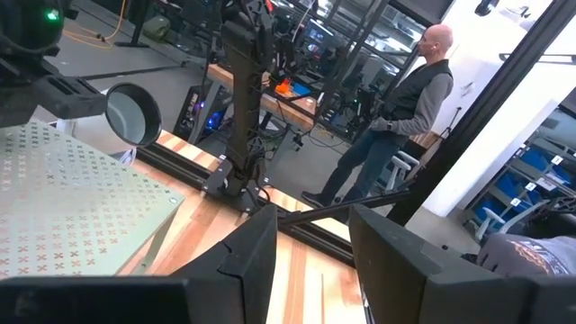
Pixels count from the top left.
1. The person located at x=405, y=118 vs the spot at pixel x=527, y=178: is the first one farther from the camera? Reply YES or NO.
NO
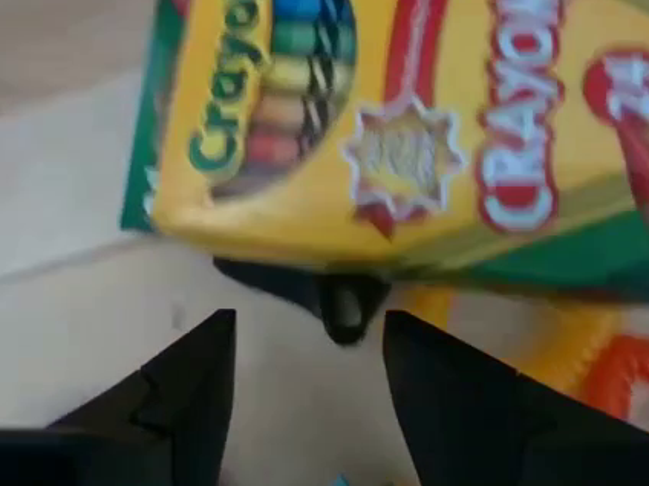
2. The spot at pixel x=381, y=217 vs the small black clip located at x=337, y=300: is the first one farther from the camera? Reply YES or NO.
NO
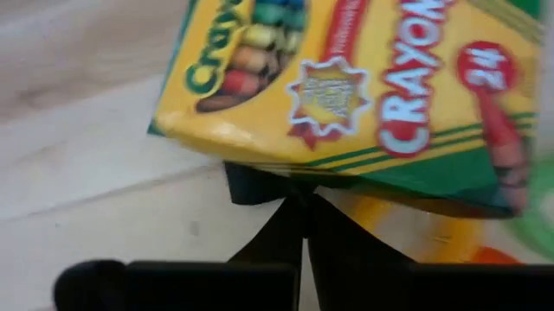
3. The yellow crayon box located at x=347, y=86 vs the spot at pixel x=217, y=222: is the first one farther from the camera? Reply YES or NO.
NO
